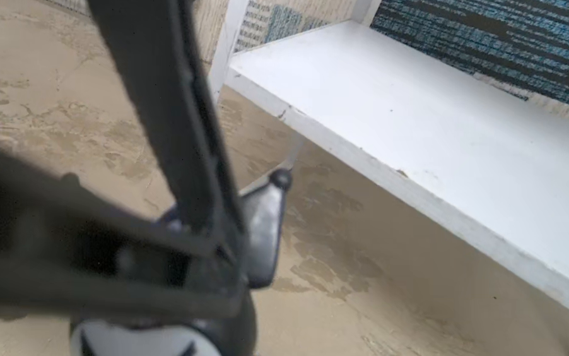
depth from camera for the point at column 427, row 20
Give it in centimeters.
61.2 cm
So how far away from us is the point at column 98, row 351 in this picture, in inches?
2.8 in
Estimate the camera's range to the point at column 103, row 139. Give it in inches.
16.4 in
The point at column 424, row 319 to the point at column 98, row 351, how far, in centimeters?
37.3 cm
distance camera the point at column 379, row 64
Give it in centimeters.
33.7 cm
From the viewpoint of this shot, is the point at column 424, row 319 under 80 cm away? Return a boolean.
true
